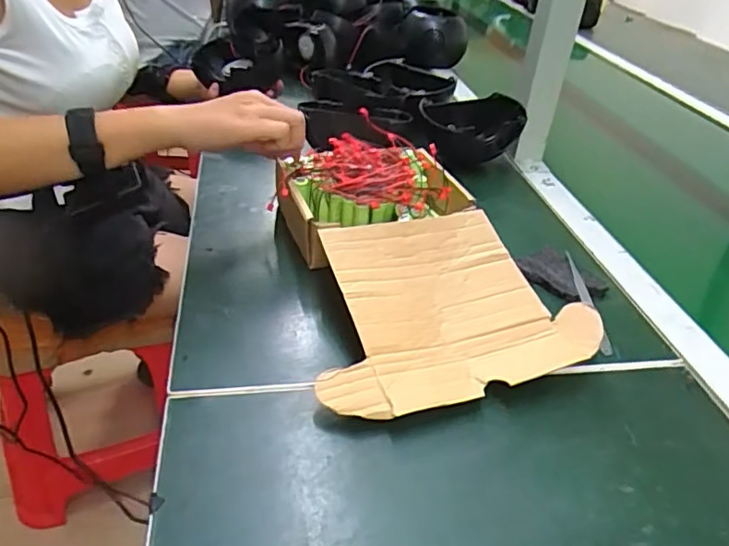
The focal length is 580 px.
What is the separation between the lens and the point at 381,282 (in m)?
0.471

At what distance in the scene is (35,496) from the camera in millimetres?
1022

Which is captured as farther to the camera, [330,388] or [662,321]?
[662,321]

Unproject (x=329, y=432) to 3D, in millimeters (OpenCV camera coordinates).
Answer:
(-23, 107, 391)

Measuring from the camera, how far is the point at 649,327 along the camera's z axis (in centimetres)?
49.2

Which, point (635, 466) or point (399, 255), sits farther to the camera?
point (399, 255)

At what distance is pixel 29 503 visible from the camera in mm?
1030

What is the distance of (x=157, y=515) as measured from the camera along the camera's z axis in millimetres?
327

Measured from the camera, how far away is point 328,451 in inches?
14.84

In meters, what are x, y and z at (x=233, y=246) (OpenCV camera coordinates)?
(-0.124, -0.025, 0.552)

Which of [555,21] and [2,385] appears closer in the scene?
[555,21]

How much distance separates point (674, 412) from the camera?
42.8 cm

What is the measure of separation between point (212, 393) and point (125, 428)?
943 millimetres

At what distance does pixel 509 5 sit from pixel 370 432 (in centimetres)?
155.1

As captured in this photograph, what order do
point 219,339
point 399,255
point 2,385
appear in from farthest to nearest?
point 2,385
point 399,255
point 219,339

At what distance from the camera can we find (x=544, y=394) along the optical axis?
440 millimetres

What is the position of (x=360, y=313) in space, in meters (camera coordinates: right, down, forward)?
(-0.003, 0.031, 0.443)

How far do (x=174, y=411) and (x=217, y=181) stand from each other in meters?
0.332

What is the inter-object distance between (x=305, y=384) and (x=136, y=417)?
95.0cm

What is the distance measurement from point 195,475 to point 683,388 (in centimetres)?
36.2

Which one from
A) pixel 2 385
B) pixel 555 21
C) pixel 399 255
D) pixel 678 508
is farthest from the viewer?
pixel 2 385

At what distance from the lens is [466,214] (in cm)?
53.5

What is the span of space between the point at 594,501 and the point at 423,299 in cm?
19.1
